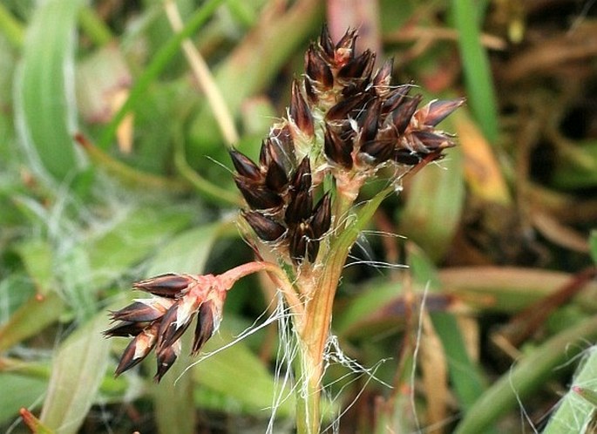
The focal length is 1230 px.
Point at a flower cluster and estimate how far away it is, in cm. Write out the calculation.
Location: (295, 190)
Edge pixels: (120, 373), (392, 85)
Apparent size = sqrt((392 - 120)**2 + (373 - 85)**2) = 396 px
Physical size ~ 2.7 cm
Depth = focal length * physical size / apparent size = 1230 * 2.7 / 396 = 8.4 cm
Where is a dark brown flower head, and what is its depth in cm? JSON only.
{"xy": [169, 318], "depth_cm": 7.6}
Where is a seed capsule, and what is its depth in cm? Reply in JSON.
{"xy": [318, 69], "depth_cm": 8.6}
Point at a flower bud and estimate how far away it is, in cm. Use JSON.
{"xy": [264, 226], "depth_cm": 8.3}
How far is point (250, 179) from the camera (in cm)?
8.4
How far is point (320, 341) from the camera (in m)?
0.084
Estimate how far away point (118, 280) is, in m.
0.129
